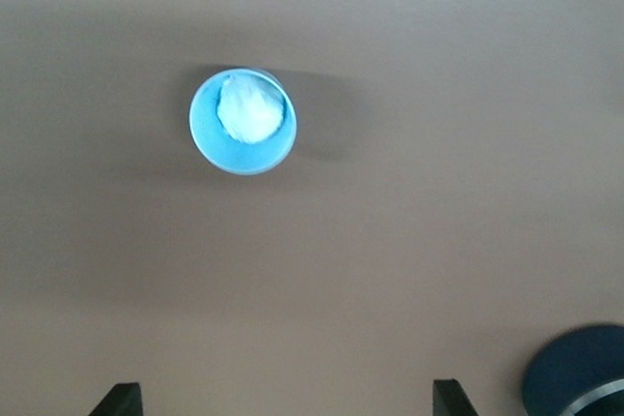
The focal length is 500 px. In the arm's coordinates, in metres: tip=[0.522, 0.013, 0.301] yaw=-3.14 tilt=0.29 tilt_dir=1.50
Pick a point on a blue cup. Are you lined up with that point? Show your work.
Blue cup: at (240, 157)
Spot straight below the gripper: (314, 138)
Error right in the image ≈ -0.058 m
Error up in the image ≈ -0.001 m
Image right, in the arm's axes = (cos(yaw), sin(yaw)) = (cos(-3.14), sin(-3.14)) = (-1.000, -0.002)
Image up, in the arm's axes = (-sin(yaw), cos(yaw)) = (0.002, -1.000)
Move = error right × image right + error up × image up = -0.058 × (-1.000, -0.002) + (-0.001) × (0.002, -1.000) = (0.058, 0.001) m
New position = tip + move = (0.522, 0.013) + (0.058, 0.001) = (0.580, 0.014) m
Distance to move = √(0.058² + 0.001²) = 0.058 m
Lined up (within 0.02 m)? 0.058 ≥ 0.02, so no
